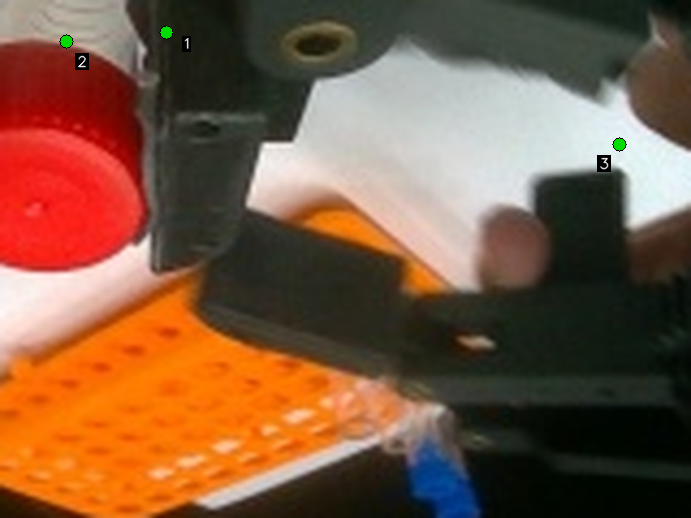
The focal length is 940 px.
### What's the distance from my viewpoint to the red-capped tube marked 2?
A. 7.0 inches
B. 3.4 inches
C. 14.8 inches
B

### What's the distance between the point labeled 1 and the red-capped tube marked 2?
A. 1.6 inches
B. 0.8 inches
B

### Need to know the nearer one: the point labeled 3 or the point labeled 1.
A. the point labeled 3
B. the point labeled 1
B

